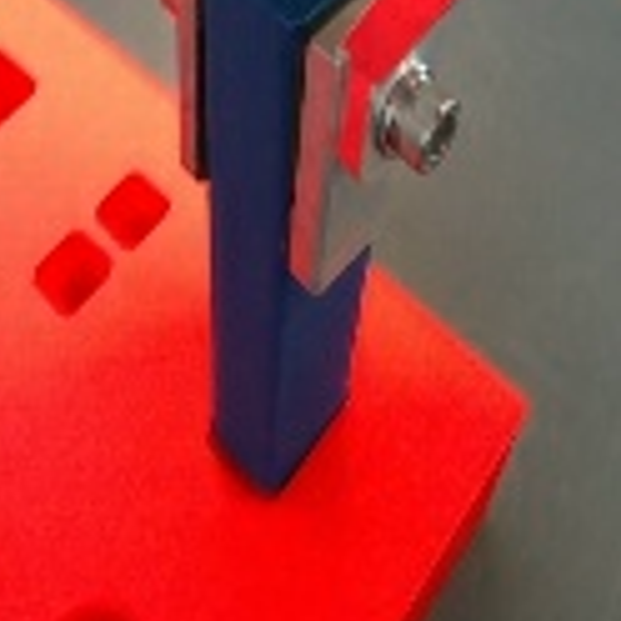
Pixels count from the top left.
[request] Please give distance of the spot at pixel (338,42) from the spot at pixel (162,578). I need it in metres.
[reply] 0.114 metres.
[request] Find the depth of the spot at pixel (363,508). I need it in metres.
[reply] 0.201 metres.
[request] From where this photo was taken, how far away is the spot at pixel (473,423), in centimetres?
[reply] 21.5 centimetres.
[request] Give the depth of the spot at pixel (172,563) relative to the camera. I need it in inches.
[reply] 7.5 inches.
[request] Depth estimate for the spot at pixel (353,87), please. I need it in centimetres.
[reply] 11.5 centimetres.
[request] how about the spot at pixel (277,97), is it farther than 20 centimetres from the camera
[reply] No.
